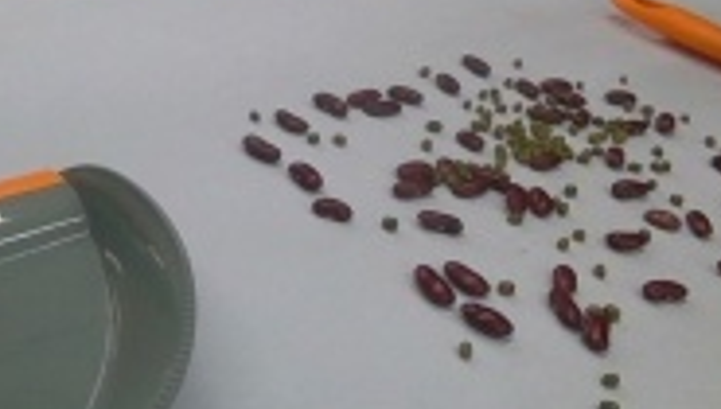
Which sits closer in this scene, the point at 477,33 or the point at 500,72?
the point at 500,72

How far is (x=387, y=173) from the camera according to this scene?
1.064 ft

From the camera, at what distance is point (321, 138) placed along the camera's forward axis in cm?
33.9

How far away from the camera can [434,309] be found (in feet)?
0.868

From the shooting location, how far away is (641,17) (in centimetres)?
49.4

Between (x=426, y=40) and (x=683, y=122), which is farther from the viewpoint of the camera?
(x=426, y=40)

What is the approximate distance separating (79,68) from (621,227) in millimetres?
230

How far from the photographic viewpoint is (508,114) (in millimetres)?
382

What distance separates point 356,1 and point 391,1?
0.022 metres

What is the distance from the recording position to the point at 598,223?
0.319 m

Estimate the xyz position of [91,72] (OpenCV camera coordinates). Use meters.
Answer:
(-0.116, -0.057, 0.353)

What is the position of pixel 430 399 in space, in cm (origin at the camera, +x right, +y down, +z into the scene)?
(1.8, 5.2, 23.3)

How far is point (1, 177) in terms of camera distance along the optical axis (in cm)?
27.8

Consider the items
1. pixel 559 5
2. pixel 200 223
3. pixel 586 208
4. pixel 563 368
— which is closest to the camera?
pixel 563 368

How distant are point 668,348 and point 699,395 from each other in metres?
0.019

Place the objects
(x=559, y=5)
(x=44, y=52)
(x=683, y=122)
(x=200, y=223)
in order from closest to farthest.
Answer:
(x=200, y=223)
(x=44, y=52)
(x=683, y=122)
(x=559, y=5)

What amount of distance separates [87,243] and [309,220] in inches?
3.06

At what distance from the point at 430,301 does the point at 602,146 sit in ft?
0.454

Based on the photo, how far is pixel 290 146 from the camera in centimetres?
32.9

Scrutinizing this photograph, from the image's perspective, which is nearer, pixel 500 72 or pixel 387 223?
pixel 387 223

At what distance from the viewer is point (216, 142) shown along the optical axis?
324 millimetres

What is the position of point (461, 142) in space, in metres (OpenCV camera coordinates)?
(0.041, -0.026, 0.352)

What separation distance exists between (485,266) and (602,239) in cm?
5.2
